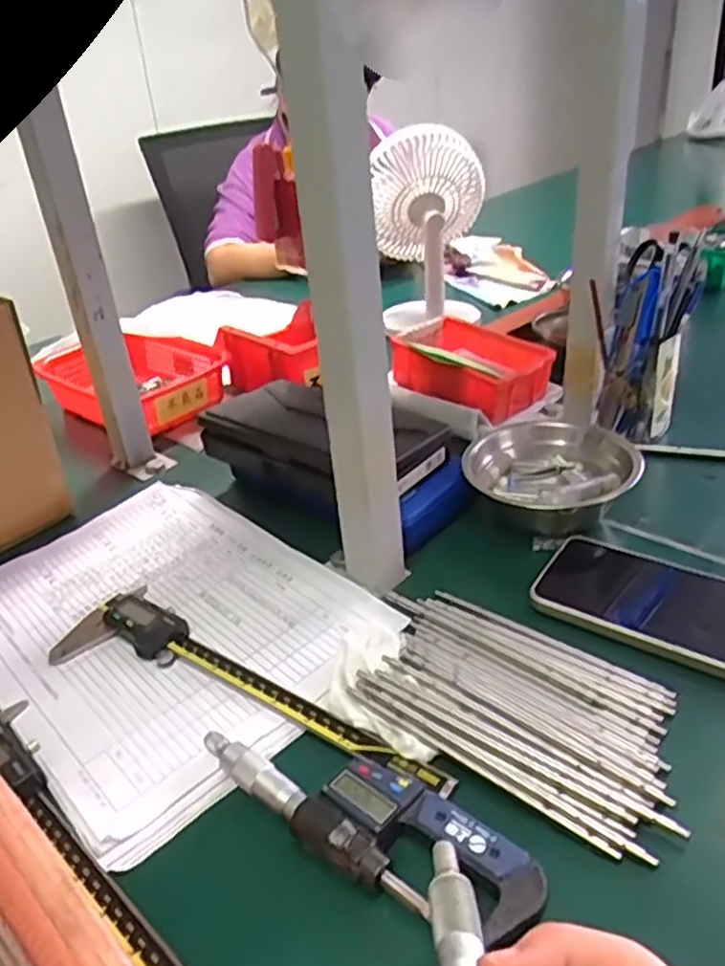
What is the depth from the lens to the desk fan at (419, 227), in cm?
95.4
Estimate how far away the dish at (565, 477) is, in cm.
58.0
